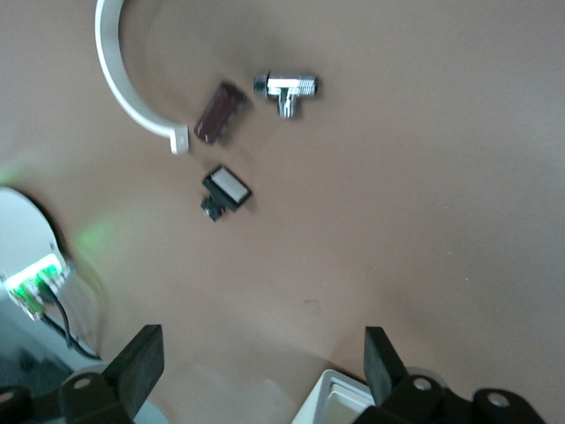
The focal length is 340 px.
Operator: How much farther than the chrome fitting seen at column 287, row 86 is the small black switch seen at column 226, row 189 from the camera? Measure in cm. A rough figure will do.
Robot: Approx. 6 cm.
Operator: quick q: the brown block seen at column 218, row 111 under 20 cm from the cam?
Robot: No.
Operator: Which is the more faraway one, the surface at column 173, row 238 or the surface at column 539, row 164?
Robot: The surface at column 173, row 238.
